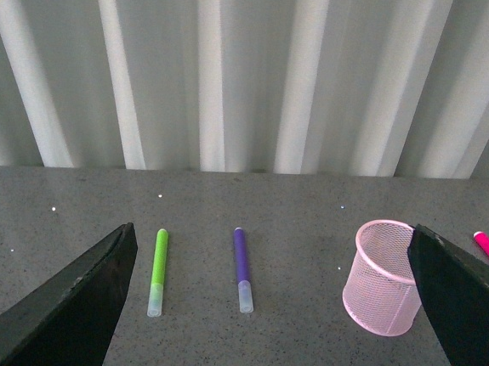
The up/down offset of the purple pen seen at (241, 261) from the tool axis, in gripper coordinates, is 0.26 meters down.
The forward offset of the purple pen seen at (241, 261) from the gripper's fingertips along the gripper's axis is 0.25 meters.
